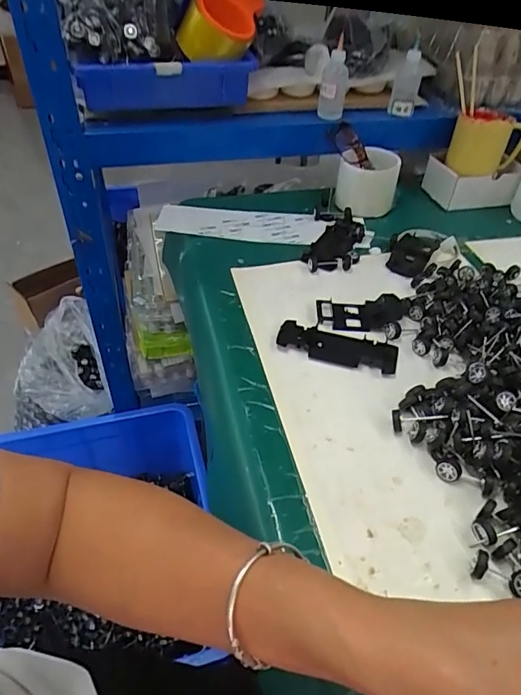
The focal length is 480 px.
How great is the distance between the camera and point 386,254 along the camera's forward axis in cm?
64.8

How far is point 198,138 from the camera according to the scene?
67.8 centimetres

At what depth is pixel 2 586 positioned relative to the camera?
0.893ft

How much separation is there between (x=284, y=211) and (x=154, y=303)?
31.0 cm

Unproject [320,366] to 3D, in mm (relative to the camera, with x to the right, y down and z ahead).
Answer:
(62, 20, 499)

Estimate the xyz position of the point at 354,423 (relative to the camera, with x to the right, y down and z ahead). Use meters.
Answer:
(0.086, 0.070, 0.447)

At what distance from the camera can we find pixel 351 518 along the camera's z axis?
0.382 meters

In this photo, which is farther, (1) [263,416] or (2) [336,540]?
(1) [263,416]

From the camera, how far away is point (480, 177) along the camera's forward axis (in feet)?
2.393

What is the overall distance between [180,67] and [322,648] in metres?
0.678

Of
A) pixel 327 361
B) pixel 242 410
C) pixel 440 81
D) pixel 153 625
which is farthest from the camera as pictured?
pixel 440 81

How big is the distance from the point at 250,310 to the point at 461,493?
0.284m

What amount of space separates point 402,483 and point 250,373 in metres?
0.174

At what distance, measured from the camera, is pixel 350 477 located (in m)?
0.409

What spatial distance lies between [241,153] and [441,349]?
1.412ft

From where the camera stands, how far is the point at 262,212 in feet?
2.327

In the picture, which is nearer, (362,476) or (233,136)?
(362,476)

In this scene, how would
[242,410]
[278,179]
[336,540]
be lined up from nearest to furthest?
[336,540]
[242,410]
[278,179]

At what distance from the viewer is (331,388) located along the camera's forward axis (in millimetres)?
477

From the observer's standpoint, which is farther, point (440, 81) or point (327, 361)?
point (440, 81)

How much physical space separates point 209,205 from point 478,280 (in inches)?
15.52

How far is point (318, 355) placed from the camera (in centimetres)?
50.8

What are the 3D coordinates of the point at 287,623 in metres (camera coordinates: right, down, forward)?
(0.013, 0.131, 0.230)
